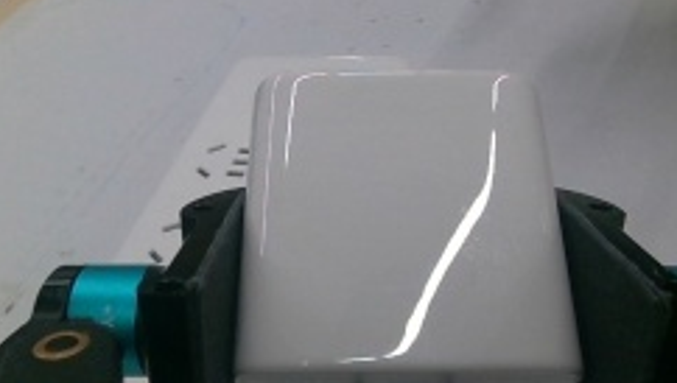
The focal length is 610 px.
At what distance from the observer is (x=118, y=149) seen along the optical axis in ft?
1.037

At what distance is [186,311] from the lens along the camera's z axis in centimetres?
7.2

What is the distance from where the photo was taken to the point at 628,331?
74mm

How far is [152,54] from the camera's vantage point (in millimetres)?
375

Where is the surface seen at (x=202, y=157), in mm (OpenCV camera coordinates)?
(-56, -13, 250)

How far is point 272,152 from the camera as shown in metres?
0.099

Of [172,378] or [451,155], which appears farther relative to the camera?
[451,155]

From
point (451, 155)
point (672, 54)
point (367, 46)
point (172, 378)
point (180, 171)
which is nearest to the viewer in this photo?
point (172, 378)

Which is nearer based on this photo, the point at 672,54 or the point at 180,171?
the point at 180,171

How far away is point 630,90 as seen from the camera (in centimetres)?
27.1

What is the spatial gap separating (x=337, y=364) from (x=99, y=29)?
0.389 metres

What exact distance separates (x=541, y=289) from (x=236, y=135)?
18.8 cm

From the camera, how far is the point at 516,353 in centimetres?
8.2

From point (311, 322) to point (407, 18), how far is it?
0.289 m

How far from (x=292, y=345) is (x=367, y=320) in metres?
0.011

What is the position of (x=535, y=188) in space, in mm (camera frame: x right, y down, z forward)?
(30, 0, 94)

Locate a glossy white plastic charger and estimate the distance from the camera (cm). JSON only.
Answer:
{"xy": [395, 250], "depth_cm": 9.0}

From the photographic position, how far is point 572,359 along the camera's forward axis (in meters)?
0.082
